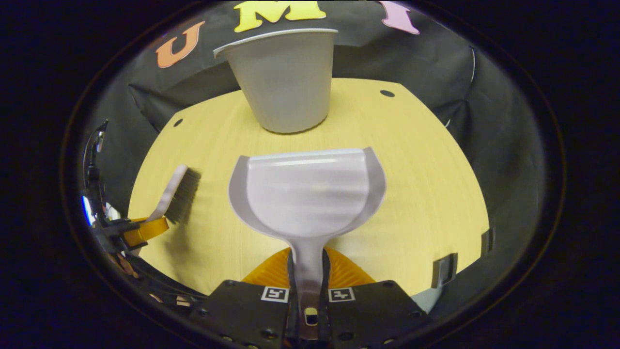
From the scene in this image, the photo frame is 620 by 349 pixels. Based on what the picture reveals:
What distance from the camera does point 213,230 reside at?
0.645 ft

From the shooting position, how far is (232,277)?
6.57 inches

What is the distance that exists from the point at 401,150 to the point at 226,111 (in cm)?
40.7

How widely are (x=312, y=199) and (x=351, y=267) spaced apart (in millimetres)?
110

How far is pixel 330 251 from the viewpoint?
0.129 meters

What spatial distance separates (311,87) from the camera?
18.6 centimetres

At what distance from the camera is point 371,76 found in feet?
1.250

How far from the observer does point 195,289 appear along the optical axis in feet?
0.508

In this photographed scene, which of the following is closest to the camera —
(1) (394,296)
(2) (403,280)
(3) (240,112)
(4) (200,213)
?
(1) (394,296)

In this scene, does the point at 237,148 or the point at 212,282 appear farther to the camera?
the point at 237,148

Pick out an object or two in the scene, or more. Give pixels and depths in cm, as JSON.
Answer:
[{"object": "garbage bin", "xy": [284, 82], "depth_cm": 16.6}, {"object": "dustpan", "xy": [307, 194], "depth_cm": 19.8}, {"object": "worktop", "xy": [426, 194], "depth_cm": 19.2}]

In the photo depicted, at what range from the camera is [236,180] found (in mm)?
191

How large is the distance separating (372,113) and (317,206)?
251mm

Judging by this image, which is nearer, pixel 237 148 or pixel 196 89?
pixel 237 148

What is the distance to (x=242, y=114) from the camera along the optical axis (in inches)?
12.17

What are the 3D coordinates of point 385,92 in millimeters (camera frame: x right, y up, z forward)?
(215, 300, 319)

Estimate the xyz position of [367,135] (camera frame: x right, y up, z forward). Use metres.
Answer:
(0.106, 0.105, 0.247)

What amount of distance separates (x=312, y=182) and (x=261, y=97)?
159 mm
